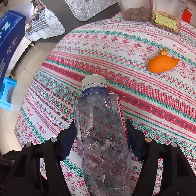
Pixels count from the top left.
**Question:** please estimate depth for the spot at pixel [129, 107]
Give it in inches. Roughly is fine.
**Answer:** ~6 inches

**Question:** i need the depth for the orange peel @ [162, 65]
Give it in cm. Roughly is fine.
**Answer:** ~13 centimeters

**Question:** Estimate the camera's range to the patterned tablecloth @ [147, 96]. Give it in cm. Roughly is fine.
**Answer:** ~14 centimeters

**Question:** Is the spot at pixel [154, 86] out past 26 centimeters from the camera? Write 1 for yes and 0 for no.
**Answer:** 0

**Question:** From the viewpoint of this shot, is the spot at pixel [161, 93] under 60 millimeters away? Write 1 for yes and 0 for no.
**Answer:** 0

